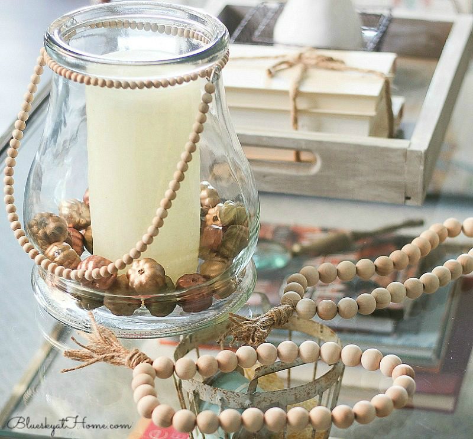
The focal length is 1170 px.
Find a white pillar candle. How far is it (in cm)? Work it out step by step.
Pixel: (143, 169)
Edge pixels: (131, 51), (174, 279)
Size in the image = sqrt((174 - 131)**2 + (279 - 51)**2) = 232 px
Actual size ~ 20.1 cm
Distance from the camera = focal length * actual size / size in the image = 1170 * 20.1 / 232 = 101.4 cm
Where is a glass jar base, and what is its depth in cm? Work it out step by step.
Pixel: (141, 316)
Edge pixels: (45, 311), (244, 303)
Size in the image = sqrt((244 - 45)**2 + (311 - 303)**2) = 199 px
Actual size ~ 18.2 cm
Distance from the camera = focal length * actual size / size in the image = 1170 * 18.2 / 199 = 107.0 cm
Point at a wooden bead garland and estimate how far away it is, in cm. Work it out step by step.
Pixel: (274, 413)
Edge pixels: (134, 394), (413, 383)
Size in the image = sqrt((413 - 134)**2 + (394 - 383)**2) = 279 px
Actual size ~ 23.6 cm
Distance from the camera = focal length * actual size / size in the image = 1170 * 23.6 / 279 = 99.0 cm
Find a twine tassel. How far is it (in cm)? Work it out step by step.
Pixel: (103, 350)
Edge pixels: (64, 351), (151, 359)
Size in the image = sqrt((151 - 64)**2 + (359 - 351)**2) = 87 px
Actual size ~ 7.7 cm
Distance from the camera = focal length * actual size / size in the image = 1170 * 7.7 / 87 = 103.6 cm
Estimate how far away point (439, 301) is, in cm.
116.2
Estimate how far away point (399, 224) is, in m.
1.291
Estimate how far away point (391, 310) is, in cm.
114.6
